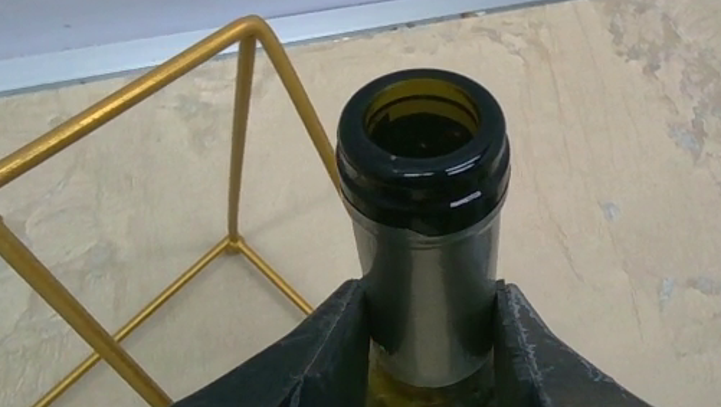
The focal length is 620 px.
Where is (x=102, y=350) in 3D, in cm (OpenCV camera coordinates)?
(-6.8, 3.9, 17.9)

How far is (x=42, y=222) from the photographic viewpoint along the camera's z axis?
1.173 feet

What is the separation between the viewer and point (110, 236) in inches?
14.21

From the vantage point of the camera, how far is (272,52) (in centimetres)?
18.8

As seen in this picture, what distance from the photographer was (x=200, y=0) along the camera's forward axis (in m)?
0.419

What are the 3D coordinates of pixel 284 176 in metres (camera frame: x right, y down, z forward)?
(-0.045, -0.017, 0.393)

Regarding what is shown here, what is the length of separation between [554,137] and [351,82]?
155 mm

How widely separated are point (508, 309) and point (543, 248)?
0.307m

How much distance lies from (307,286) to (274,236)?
0.117ft

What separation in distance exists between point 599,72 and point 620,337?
0.709ft

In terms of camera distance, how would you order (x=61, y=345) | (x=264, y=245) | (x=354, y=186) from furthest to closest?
1. (x=264, y=245)
2. (x=61, y=345)
3. (x=354, y=186)

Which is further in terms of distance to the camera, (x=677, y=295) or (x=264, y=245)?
(x=677, y=295)

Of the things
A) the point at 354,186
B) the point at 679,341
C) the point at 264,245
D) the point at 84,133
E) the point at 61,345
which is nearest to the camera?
the point at 354,186

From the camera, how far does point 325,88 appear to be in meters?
0.423

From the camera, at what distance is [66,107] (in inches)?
15.13

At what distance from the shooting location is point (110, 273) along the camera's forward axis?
0.354m

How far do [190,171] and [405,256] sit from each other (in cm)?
30.3

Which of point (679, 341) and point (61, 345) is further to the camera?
point (679, 341)

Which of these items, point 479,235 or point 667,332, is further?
point 667,332

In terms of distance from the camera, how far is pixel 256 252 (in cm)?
37.3

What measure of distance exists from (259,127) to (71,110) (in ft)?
0.340

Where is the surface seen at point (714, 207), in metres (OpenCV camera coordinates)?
(0.282, 0.004, 0.454)

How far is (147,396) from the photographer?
191 millimetres
